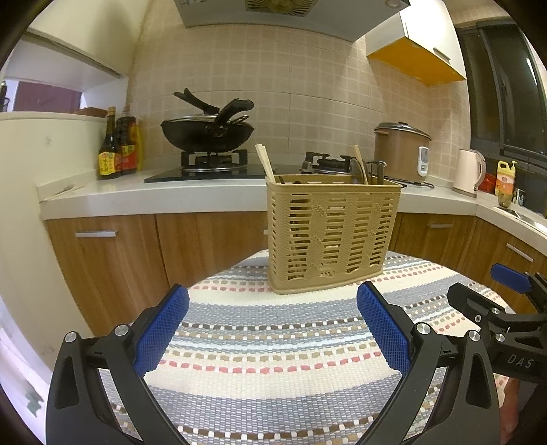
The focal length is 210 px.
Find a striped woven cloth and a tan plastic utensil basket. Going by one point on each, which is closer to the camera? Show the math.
Striped woven cloth: at (257, 367), depth ≈ 16.8 cm
Tan plastic utensil basket: at (329, 226), depth ≈ 24.7 cm
Comparison: 16.8 < 24.7
Answer: striped woven cloth
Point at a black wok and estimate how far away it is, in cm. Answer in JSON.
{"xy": [211, 131], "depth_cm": 51.1}
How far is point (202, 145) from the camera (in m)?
0.556
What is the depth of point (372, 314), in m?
0.089
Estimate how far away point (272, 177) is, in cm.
26.4
